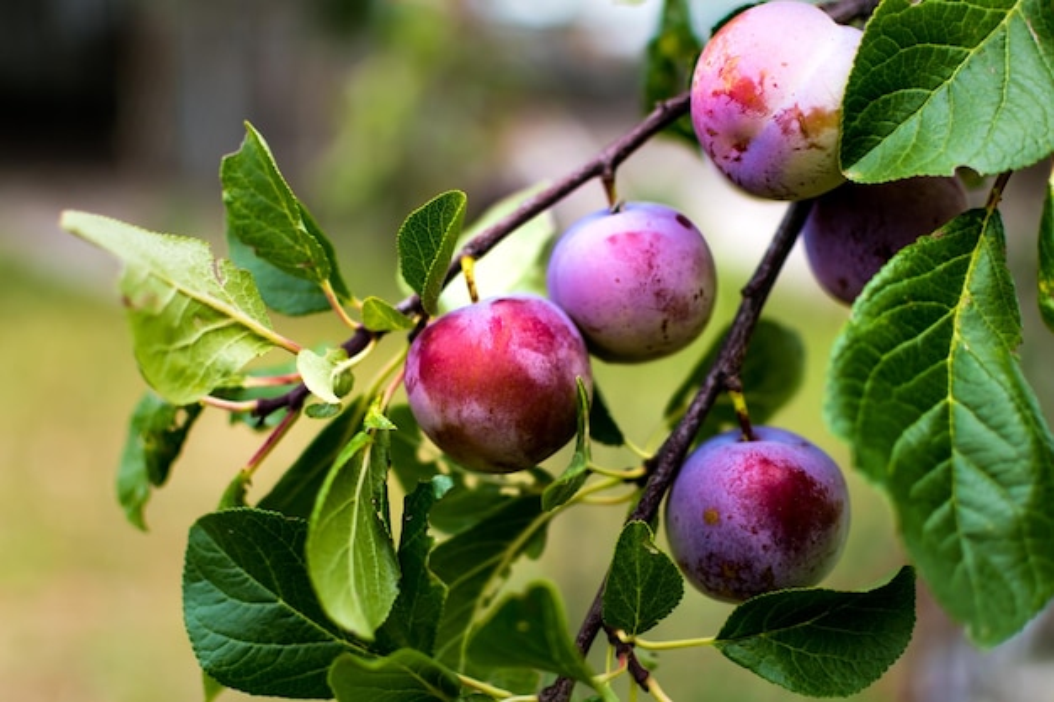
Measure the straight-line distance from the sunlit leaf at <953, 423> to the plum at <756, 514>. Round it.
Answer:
About 3 inches
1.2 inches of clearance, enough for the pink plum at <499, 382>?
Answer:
No
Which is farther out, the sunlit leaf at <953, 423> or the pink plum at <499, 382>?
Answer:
The pink plum
